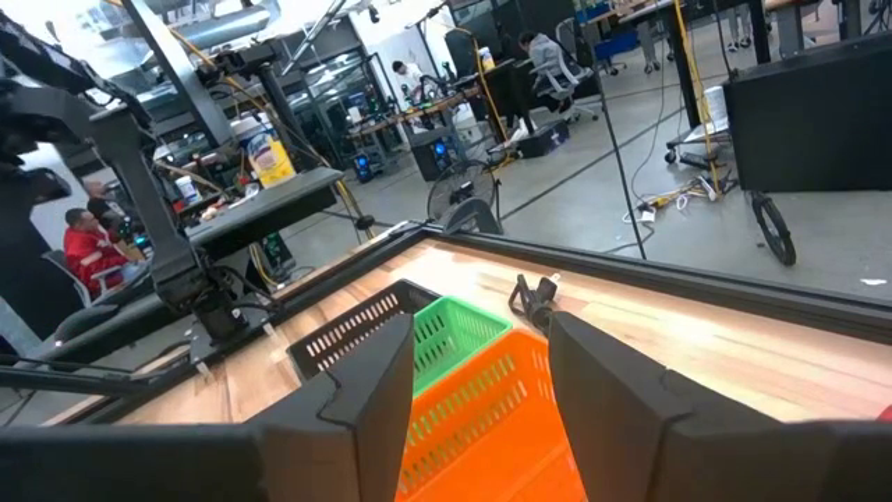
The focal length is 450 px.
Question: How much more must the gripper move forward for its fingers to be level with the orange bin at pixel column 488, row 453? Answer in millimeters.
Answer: about 150 millimeters

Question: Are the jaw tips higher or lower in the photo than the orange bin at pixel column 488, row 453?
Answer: higher

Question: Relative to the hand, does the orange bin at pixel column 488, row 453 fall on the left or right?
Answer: right

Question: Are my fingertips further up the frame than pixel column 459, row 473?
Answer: yes

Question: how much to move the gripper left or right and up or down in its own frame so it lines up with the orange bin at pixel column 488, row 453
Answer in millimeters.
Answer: 22 millimeters right; 186 millimeters down

